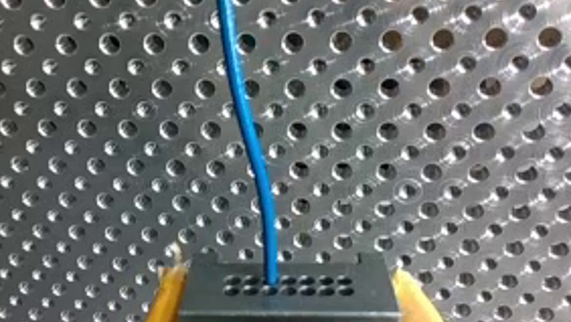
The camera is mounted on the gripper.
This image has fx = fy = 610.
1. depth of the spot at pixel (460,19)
24.4 cm from the camera.
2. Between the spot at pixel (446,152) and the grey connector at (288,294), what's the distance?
Best guess: 16.8 cm.
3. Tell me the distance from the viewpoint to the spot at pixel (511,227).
I'd say 28.3 cm.
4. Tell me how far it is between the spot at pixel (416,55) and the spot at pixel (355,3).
Around 3.3 cm, point to point.
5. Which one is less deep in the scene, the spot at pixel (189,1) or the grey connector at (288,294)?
The grey connector at (288,294) is the nearer one.
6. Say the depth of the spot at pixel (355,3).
About 24.6 cm from the camera.
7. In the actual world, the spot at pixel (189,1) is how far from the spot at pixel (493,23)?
My estimate is 12.2 cm.
